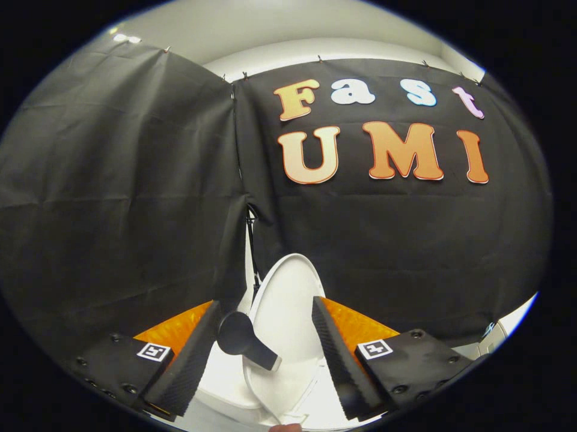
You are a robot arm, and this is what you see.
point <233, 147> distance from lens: 41 in
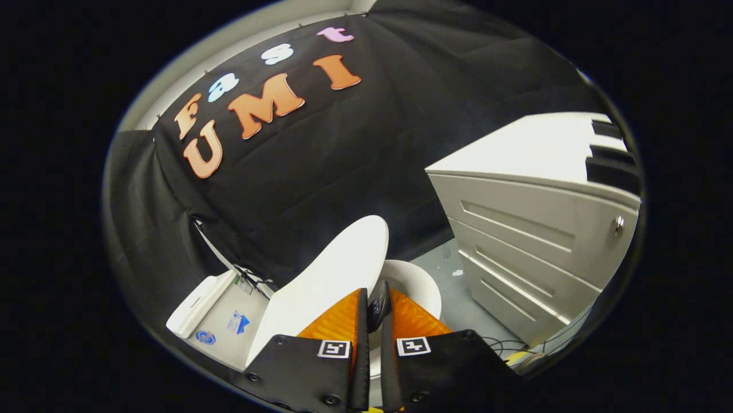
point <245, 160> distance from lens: 32 in
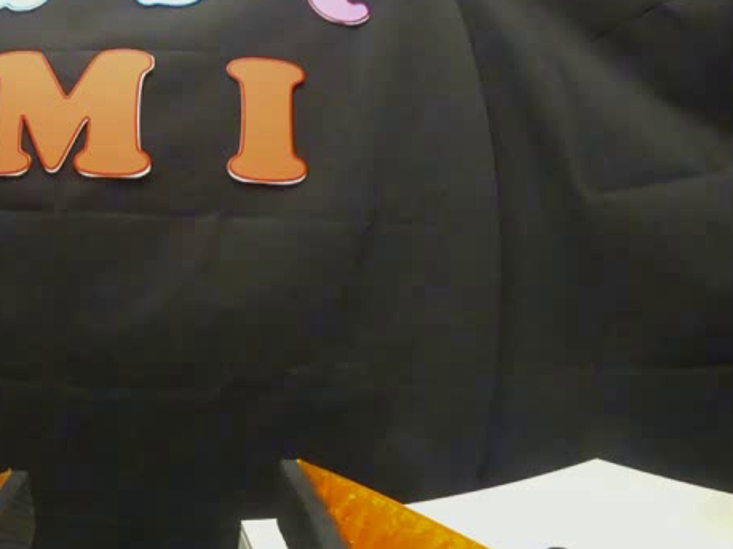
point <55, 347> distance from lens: 36 in
